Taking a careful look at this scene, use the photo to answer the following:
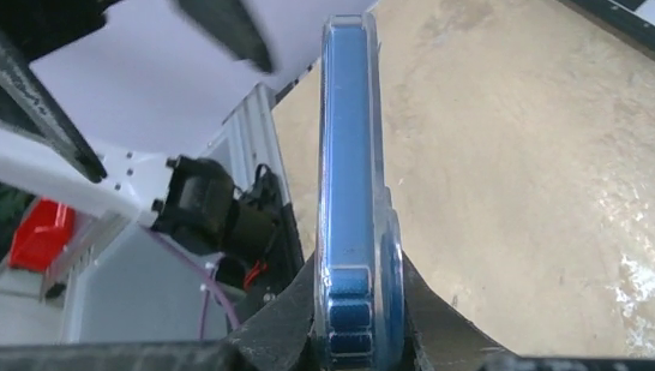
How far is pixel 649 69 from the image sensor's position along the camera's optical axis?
1.231ft

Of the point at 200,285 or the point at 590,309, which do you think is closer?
the point at 590,309

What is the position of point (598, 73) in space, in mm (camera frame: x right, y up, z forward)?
(219, 90, 406)

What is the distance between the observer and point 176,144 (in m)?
0.868

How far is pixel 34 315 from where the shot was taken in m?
2.669

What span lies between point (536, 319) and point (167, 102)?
0.642 meters

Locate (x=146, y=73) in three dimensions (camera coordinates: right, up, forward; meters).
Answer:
(-0.261, 0.162, 0.778)

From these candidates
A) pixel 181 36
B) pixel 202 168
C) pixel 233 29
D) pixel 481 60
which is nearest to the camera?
pixel 233 29

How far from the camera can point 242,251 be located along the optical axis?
59.1cm

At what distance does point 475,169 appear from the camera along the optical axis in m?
0.457

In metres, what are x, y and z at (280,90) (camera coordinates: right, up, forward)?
(-0.073, 0.149, 0.830)

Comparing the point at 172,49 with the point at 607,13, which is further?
the point at 172,49

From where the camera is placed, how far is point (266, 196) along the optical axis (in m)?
0.654

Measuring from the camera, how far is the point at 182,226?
0.531 m

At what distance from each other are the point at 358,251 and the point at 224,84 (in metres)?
0.776

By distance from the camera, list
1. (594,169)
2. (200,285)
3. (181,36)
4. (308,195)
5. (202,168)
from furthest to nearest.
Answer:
(181,36) → (200,285) → (308,195) → (202,168) → (594,169)

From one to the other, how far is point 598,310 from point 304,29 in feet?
1.914

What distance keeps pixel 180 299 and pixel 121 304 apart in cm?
18.8

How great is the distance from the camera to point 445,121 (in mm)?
510

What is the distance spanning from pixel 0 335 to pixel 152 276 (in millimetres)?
2177

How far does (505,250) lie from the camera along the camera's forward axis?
40.1 centimetres

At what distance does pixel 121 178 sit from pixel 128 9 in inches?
12.31

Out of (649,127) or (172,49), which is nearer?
(649,127)
